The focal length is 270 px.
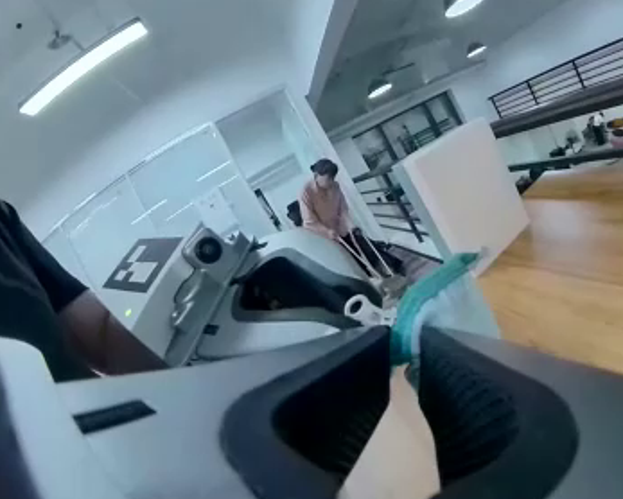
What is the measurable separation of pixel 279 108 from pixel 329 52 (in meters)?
1.426

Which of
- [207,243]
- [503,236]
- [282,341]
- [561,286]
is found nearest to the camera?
[282,341]

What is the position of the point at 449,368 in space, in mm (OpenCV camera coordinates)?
(44, 43, 84)

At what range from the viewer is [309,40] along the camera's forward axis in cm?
199.2

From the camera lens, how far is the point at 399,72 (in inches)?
164.43

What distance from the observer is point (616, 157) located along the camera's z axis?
460 mm

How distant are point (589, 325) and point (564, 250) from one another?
21.3cm

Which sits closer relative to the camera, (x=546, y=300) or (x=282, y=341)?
(x=282, y=341)

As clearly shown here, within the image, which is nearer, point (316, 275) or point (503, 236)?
point (316, 275)

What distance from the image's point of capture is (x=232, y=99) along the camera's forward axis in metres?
2.773

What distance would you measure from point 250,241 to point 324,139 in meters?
3.013

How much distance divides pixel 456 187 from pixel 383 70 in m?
4.904

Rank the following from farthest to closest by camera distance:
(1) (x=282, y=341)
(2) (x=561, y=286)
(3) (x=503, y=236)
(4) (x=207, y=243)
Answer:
(3) (x=503, y=236) > (2) (x=561, y=286) > (4) (x=207, y=243) > (1) (x=282, y=341)

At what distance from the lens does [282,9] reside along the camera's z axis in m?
2.103

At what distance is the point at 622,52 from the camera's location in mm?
1750

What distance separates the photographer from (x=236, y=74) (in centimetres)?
271.5

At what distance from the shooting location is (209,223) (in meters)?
2.993

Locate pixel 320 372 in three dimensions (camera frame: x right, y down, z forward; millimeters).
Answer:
(1, 34, 77)

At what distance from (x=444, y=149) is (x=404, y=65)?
16.482 feet

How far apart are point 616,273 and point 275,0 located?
314.1cm

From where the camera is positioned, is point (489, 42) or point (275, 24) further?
point (489, 42)

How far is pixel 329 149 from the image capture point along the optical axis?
117.41 inches

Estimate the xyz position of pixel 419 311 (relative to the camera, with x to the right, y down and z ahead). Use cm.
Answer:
(4.5, 2.9, 11.4)
